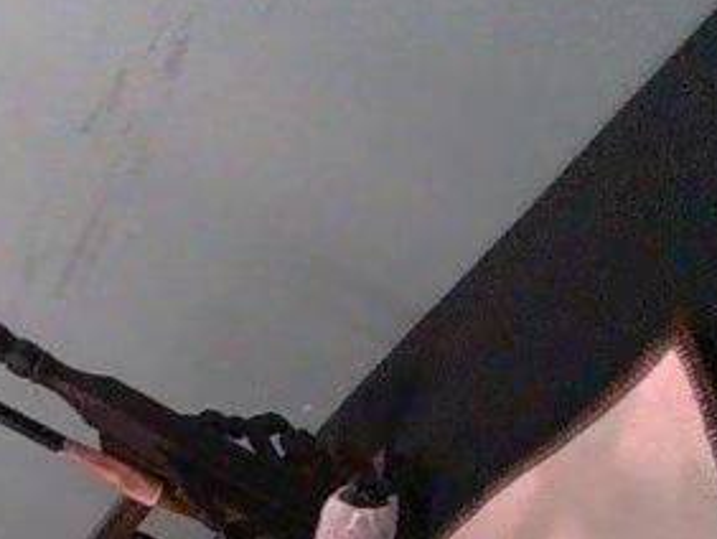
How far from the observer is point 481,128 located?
0.445m

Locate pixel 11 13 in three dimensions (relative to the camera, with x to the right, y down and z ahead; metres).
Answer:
(-0.150, -0.111, 0.422)

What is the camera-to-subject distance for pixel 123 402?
0.330m

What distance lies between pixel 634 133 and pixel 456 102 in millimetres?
73

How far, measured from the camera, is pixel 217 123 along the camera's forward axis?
0.449m

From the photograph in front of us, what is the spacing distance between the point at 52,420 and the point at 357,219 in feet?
0.758

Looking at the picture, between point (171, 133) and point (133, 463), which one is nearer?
point (133, 463)

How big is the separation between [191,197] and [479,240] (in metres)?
0.134

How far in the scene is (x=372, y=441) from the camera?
47.5 centimetres

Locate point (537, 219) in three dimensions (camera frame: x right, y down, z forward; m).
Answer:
(0.073, -0.020, 0.443)

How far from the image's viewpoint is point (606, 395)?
0.319 m

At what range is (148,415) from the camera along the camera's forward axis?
333 mm

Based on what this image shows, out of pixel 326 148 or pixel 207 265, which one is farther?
pixel 207 265

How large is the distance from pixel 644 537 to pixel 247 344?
285 mm

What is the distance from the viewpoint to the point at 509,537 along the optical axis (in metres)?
0.326

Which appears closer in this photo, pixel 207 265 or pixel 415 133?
pixel 415 133

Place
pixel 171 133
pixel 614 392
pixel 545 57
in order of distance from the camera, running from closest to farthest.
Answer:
pixel 614 392 → pixel 545 57 → pixel 171 133

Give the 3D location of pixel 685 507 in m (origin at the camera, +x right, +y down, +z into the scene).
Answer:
(0.081, 0.061, 0.266)

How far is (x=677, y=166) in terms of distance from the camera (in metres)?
0.367

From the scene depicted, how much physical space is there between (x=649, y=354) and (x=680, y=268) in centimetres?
3.9

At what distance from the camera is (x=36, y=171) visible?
18.44 inches

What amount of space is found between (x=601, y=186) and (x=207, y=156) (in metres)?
0.170

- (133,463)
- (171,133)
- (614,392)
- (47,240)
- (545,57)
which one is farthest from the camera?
(47,240)
